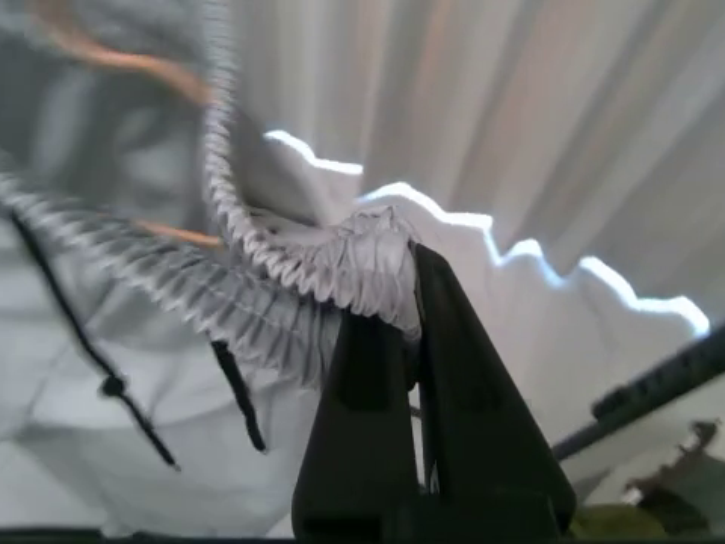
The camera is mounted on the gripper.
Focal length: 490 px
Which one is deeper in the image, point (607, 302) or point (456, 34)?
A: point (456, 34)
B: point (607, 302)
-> B
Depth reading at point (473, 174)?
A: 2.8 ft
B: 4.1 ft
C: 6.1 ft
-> B
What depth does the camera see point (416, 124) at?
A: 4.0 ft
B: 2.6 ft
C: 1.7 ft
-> A
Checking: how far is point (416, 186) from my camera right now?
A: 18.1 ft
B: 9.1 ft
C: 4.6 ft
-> C
